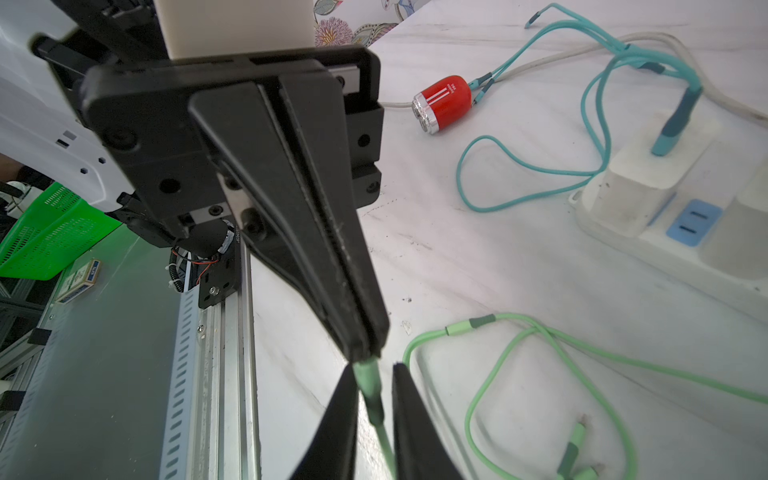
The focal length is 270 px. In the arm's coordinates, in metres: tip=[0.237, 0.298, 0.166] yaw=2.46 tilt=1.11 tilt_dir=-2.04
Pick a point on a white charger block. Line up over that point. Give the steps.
White charger block: at (625, 195)
Going straight down, the gripper lands at: (451, 409)
Error right in the image ≈ 0.136 m
Error up in the image ≈ 0.101 m
Image right, in the arm's axes = (cos(yaw), sin(yaw)) = (cos(2.46), sin(2.46)) = (-0.777, 0.630)
Image up, in the arm's axes = (-sin(yaw), cos(yaw)) = (-0.630, -0.777)
Move = error right × image right + error up × image up = 0.136 × (-0.777, 0.630) + 0.101 × (-0.630, -0.777) = (-0.169, 0.007) m
New position = tip + move = (0.237, 0.298) + (-0.169, 0.007) = (0.068, 0.305) m
Distance to move = √((-0.169)² + 0.007²) = 0.169 m
Lined up before the move (within 0.02 m)? 0.169 ≥ 0.02, so no
